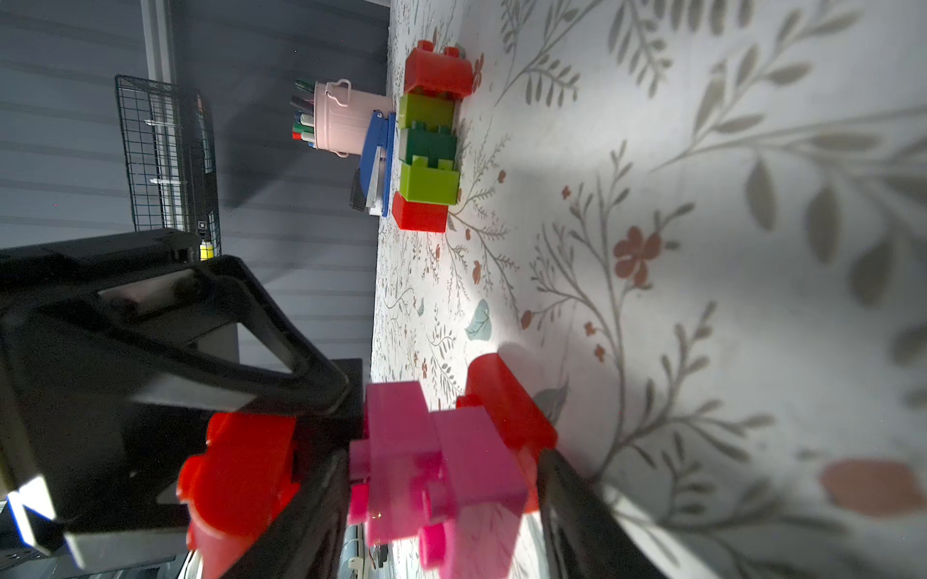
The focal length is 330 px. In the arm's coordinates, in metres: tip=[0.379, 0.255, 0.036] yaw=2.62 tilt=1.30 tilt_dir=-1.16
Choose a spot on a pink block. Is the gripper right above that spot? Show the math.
Pink block: pixel (474, 501)
Where the gripper would land: (451, 469)
Offset right in the picture ≈ 0.017 m
Offset up in the picture ≈ -0.002 m
Picture right, in the arm's axes = (cos(yaw), sin(yaw)) = (cos(2.62), sin(2.62)) = (-0.867, 0.498)
Picture up, in the arm's axes = (-sin(yaw), cos(yaw)) = (-0.498, -0.867)
Move = offset right × picture right + offset up × picture up = 0.017 × (-0.867, 0.498) + (-0.002) × (-0.498, -0.867) = (-0.014, 0.010) m
Goal = tip + move = (0.379, 0.255) + (-0.014, 0.010) = (0.365, 0.265) m
Distance to move = √((-0.014)² + 0.010²) = 0.017 m
Lined up (within 0.02 m)? 0.017 < 0.02, so yes
